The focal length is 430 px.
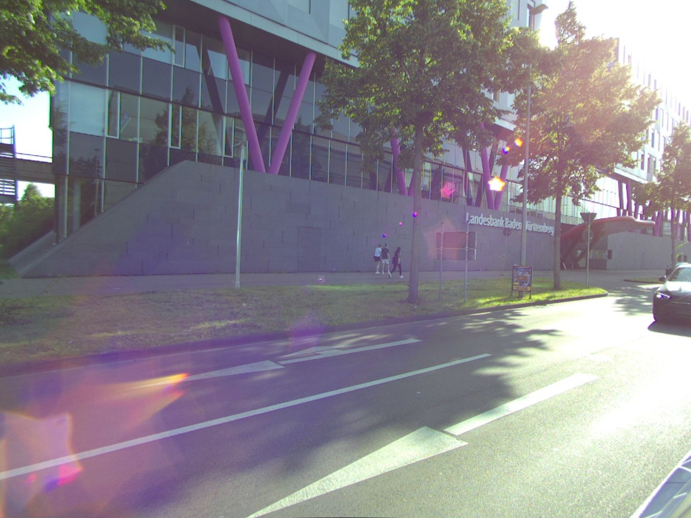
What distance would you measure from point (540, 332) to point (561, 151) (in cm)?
1150

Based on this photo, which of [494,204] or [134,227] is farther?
[494,204]

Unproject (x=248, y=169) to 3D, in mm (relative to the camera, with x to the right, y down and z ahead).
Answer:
(-4715, -4208, 20947)

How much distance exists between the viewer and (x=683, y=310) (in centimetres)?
1002

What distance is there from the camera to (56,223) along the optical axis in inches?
719

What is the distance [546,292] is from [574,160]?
6.54 meters

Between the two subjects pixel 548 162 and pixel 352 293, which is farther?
pixel 548 162

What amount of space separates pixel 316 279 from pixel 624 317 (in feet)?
38.5

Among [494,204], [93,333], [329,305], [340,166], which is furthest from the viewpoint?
[494,204]

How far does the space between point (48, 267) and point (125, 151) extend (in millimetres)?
6277

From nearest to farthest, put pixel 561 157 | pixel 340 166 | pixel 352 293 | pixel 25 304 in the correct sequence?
pixel 25 304 → pixel 352 293 → pixel 561 157 → pixel 340 166

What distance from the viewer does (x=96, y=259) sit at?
1694 cm

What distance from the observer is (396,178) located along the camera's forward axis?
29896mm

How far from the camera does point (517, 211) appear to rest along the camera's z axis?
122 feet

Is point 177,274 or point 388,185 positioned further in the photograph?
point 388,185

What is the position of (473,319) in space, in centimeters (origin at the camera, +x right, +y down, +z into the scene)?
(315, 142, 1050)

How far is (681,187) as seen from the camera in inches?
1210

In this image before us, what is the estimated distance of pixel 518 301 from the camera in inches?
534

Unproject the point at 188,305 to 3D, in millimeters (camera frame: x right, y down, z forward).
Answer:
(-3775, 1093, 10387)

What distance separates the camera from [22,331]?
7.18 metres

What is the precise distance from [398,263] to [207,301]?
516 inches

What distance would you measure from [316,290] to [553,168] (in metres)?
14.6

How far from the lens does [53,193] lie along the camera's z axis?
18192 mm
